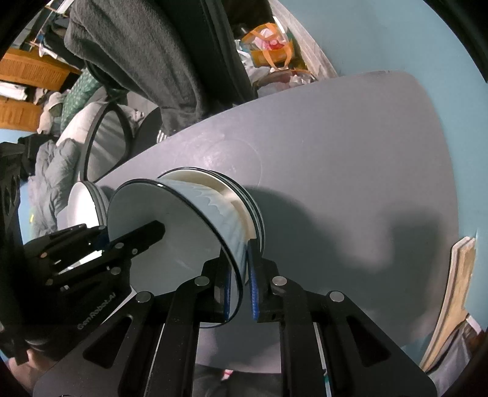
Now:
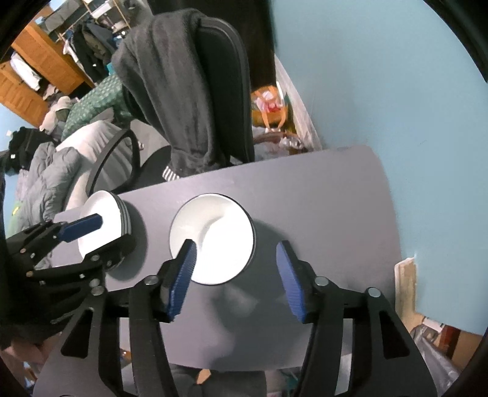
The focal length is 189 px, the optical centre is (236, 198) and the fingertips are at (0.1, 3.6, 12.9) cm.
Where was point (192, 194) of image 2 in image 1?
[173, 161]
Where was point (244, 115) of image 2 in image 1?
[222, 49]
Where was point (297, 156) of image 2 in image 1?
[309, 86]
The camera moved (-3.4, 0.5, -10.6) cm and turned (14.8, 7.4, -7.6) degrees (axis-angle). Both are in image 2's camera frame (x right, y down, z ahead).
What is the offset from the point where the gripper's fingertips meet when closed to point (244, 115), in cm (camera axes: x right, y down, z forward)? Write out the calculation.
Same point in image 1: (222, 49)
Lens distortion: significant, but it mostly cancels in the depth
Without the rotation = (222, 49) rotated by (-14.8, -7.4, 7.6) degrees = (215, 113)
Shift in x = 215 - 244 = -29 px
Pixels from centre = 215 - 236 = -21 px
Depth = (focal length * move right - pixels from centre * move ahead) / shift = (189 * (-3.4) - (-21) * (-10.6)) / (-29) = (-642.6 - 222.6) / (-29) = -865.2 / (-29) = 29.8 cm
Right of the camera ≈ 1.3 cm
Down from the camera ≈ -14.2 cm
From the fingertips = (right, down, depth) - fingertips = (1.3, -14.2, 29.8) - (0.1, 3.6, 12.9) = (1.2, -17.8, 16.9) cm
If I closed now, would that point be between the fingertips? no
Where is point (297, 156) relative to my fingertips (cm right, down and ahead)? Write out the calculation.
Same point in image 1: (309, 86)
Lens distortion: too large to triangulate
Depth by eye ≈ 31.8 cm
Right of the camera ≈ 10.8 cm
Down from the camera ≈ -7.5 cm
From the fingertips = (right, down, depth) - fingertips = (10.8, -7.5, 31.8) - (0.1, 3.6, 12.9) = (10.7, -11.1, 18.9) cm
If I closed now, would that point be between the fingertips? no
